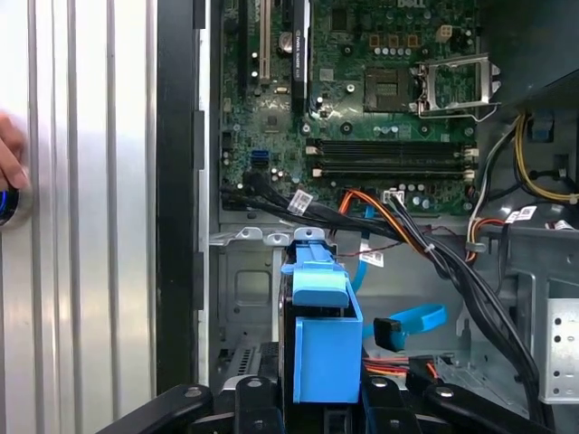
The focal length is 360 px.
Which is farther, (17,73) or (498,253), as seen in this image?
(17,73)

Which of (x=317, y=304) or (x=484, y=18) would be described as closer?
(x=317, y=304)

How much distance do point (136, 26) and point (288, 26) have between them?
0.157m

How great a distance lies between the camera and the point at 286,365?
11.6cm

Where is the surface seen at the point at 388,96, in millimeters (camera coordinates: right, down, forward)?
(96, -119, 341)

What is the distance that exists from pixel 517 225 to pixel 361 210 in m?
0.121

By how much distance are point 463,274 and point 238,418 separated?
0.769ft

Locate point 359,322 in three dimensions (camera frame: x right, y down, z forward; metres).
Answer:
(0.022, 0.031, 0.110)

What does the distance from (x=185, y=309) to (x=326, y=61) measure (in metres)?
0.268

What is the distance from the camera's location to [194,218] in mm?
193

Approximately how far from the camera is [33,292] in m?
0.366

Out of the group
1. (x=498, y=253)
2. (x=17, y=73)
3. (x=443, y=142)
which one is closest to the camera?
(x=498, y=253)

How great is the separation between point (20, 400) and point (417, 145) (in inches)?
18.74

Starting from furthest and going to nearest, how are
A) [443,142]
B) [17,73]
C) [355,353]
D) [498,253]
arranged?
[17,73] > [443,142] > [498,253] > [355,353]

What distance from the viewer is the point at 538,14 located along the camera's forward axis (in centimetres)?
26.8

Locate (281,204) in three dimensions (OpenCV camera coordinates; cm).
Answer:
(-0.4, -1.3, 28.3)

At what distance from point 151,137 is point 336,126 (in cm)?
18.7

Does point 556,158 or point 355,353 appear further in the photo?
point 556,158

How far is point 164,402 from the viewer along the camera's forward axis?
4.00 inches

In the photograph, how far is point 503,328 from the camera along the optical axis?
0.253 metres

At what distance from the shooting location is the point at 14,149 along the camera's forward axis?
35.5cm

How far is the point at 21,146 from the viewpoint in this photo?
0.364m

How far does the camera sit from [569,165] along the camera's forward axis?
0.353m
